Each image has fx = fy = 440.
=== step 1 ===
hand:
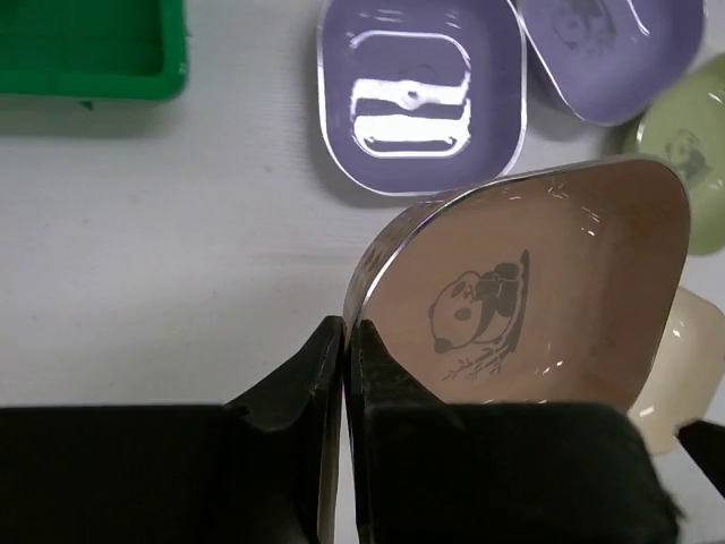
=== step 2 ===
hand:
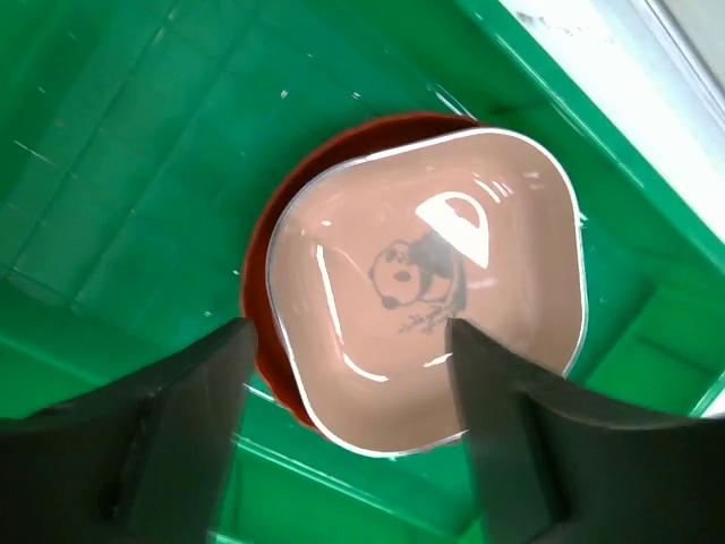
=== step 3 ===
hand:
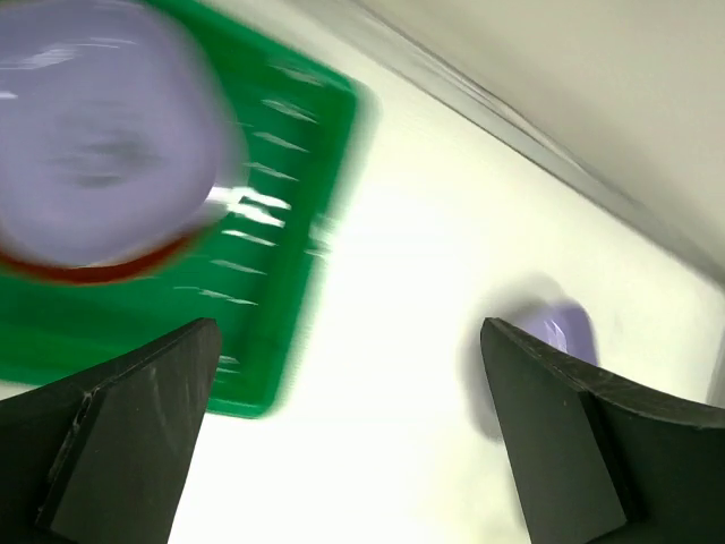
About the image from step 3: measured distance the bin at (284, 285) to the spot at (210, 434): 13.4 centimetres.
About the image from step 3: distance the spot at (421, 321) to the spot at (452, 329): 3.8 centimetres.
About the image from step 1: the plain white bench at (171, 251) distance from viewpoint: 29.9 centimetres.
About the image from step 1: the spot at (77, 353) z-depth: 29.5 centimetres.
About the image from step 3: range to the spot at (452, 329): 44.0 centimetres.
